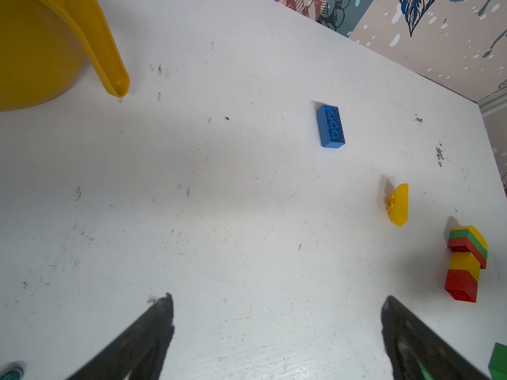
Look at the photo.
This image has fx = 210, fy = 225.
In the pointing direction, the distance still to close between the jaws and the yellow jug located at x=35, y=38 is 12.7 centimeters.
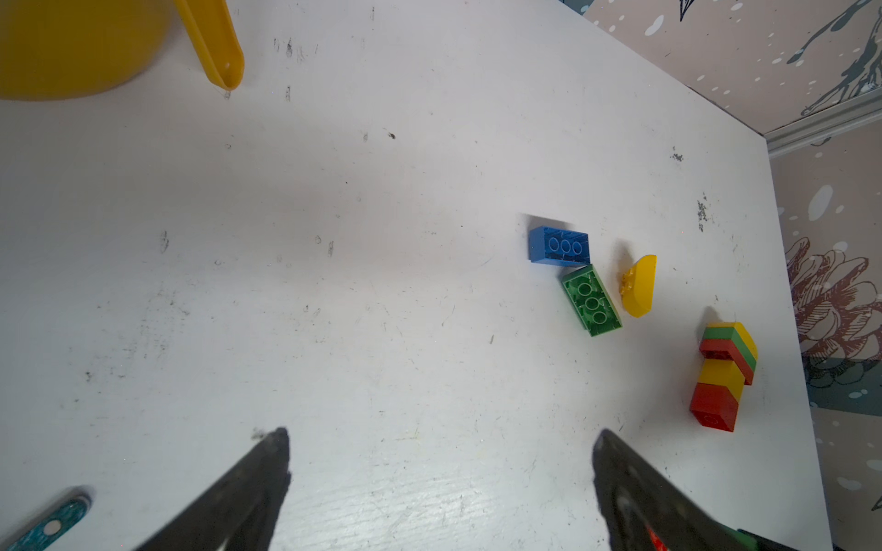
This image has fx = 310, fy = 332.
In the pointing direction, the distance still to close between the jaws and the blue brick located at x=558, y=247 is 22.1 centimeters.
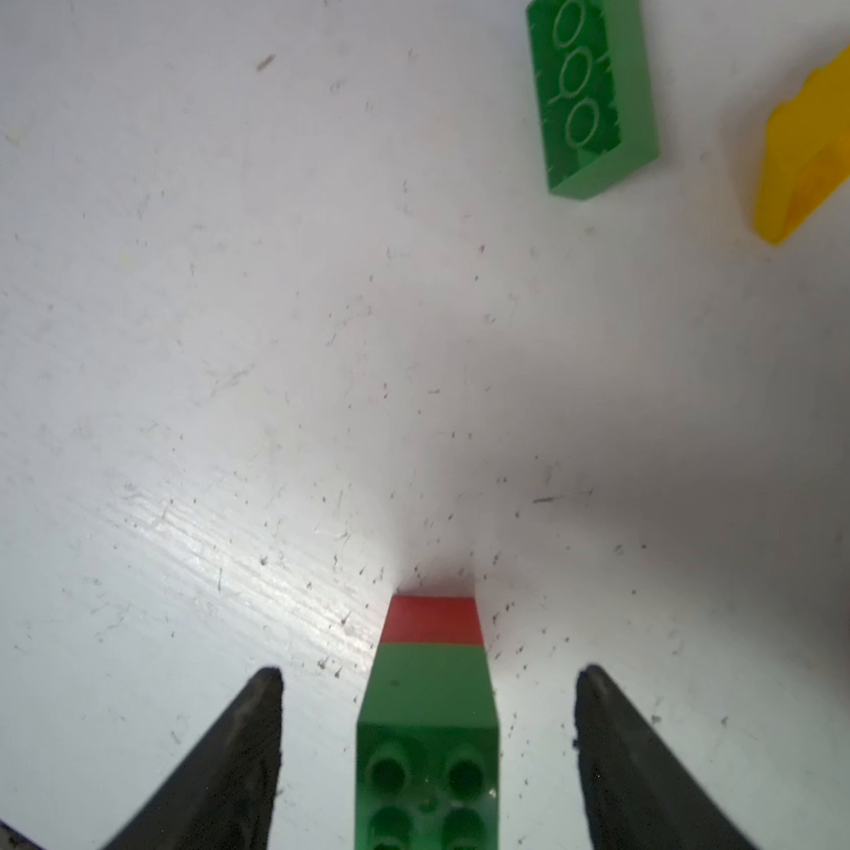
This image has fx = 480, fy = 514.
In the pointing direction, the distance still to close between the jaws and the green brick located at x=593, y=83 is 12.2 centimeters.
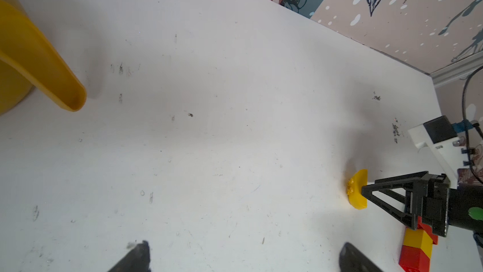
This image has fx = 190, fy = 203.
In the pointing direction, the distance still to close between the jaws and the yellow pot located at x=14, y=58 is 6.7 centimeters.
